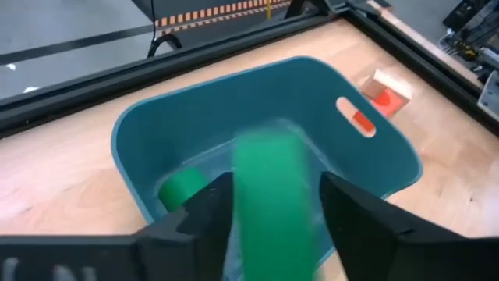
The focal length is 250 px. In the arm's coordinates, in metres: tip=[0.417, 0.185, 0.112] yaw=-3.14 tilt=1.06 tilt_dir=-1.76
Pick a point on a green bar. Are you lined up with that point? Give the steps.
Green bar: at (268, 194)
Spot straight below the gripper: (274, 187)
Error right in the picture ~ -0.003 m
Error up in the picture ~ -0.005 m
Picture right, in the arm's axes = (cos(yaw), sin(yaw)) = (cos(-3.14), sin(-3.14)) = (-1.000, -0.002)
Picture up, in the arm's axes = (-sin(yaw), cos(yaw)) = (0.002, -1.000)
Move = error right * picture right + error up * picture up = -0.003 * (-1.000, -0.002) + (-0.005) * (0.002, -1.000) = (0.003, 0.005) m
Goal = tip + move = (0.417, 0.185) + (0.003, 0.005) = (0.420, 0.190) m
Length of the move = sqrt(0.003**2 + 0.005**2) = 0.006 m
Lined up (within 0.02 m)? 0.006 < 0.02, so yes
